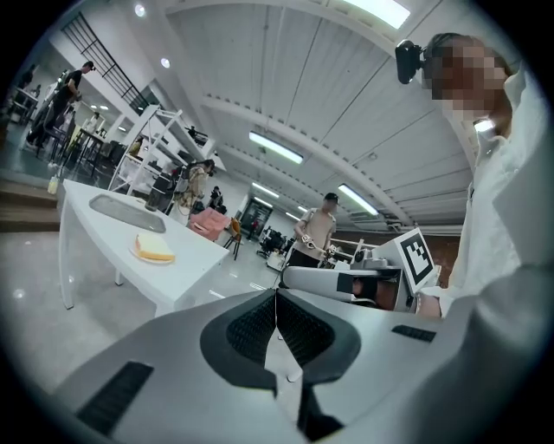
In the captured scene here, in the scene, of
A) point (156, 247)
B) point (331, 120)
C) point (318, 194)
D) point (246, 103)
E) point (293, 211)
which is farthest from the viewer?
point (293, 211)

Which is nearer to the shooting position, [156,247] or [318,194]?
[156,247]

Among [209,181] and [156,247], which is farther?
[209,181]

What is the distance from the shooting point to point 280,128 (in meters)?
2.10

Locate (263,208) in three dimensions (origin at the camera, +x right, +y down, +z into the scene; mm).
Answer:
(-465, -582, 5052)

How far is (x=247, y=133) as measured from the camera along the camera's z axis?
287.6cm

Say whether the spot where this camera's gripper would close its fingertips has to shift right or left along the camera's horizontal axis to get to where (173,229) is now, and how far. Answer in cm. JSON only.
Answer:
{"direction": "left", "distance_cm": 56.1}

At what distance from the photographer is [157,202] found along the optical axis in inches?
25.79

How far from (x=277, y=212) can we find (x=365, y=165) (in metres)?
3.52

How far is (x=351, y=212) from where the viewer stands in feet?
13.76

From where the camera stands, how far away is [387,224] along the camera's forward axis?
289.3 centimetres

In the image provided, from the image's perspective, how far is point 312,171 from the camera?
320.7cm

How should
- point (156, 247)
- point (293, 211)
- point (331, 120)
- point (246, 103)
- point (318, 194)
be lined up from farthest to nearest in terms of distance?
point (293, 211), point (318, 194), point (246, 103), point (331, 120), point (156, 247)

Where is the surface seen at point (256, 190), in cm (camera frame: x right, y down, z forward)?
(-72.6, -127.6, 492.0)

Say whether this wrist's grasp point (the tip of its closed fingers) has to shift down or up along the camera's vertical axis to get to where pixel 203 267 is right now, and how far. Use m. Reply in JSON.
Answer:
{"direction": "down", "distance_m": 0.109}

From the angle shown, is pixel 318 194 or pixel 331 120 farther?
pixel 318 194

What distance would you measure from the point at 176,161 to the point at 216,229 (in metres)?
1.82

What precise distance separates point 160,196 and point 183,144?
2655 millimetres

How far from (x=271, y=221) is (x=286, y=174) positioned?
1.89m

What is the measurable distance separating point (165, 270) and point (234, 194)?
482.5cm

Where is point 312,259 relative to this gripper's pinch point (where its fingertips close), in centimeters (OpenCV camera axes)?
(48.7, 43.8, 159.7)

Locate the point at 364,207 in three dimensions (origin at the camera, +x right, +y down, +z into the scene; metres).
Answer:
(2.110, -0.374, 2.738)

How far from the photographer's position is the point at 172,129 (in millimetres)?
1751

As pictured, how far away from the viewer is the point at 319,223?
70.32 inches

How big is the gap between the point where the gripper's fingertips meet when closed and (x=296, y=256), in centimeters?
170.9

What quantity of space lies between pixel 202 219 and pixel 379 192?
3.79 metres

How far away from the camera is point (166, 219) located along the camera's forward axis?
674 mm
